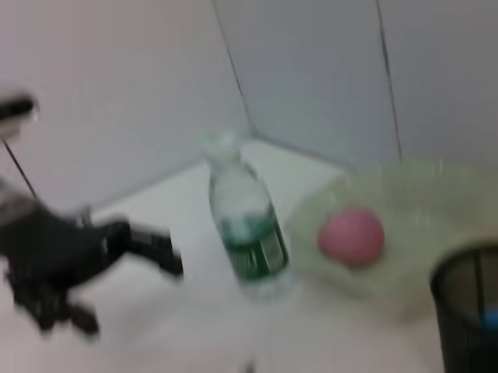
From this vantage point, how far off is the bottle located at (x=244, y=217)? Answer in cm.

Approx. 43.3 cm

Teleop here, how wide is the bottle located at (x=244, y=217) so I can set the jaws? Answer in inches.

Approx. 2.2 in

